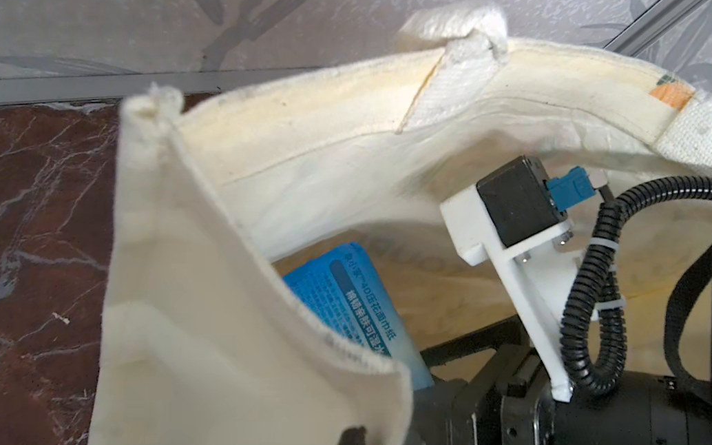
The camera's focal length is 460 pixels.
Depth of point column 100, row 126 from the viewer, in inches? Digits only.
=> 15.0
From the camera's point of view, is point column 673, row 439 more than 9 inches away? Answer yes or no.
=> No.
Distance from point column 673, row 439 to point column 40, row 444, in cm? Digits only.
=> 34.2
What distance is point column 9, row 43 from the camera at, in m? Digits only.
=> 0.358
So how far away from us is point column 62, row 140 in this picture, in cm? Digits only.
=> 36.7
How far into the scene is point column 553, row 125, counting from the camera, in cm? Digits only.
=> 21.4
